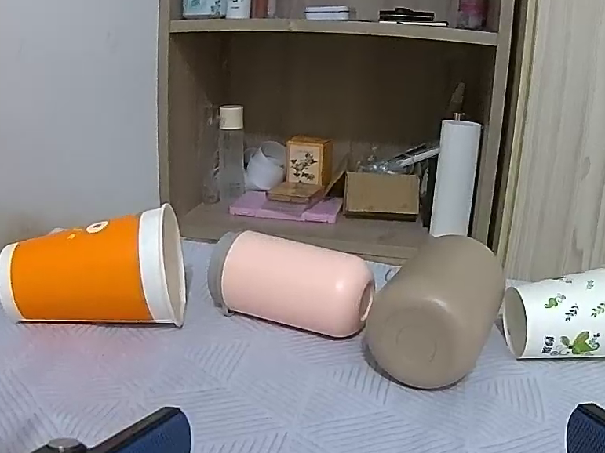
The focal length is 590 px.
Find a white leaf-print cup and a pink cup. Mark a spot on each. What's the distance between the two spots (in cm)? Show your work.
White leaf-print cup: at (569, 313), depth ≈ 39.4 cm
Pink cup: at (294, 285), depth ≈ 40.9 cm
Difference across the image ≈ 19.4 cm
Depth difference = 40.9 - 39.4 = 1.5 cm
Total distance = √(difference across the image² + depth difference²) = √(19.4² + 1.5²) = 19.5 cm
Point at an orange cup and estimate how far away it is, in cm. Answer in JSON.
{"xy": [90, 277], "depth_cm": 37.3}
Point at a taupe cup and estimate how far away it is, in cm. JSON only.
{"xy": [431, 317], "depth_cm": 34.7}
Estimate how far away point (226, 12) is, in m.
0.781
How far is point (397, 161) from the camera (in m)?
0.983
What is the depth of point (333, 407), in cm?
35.2
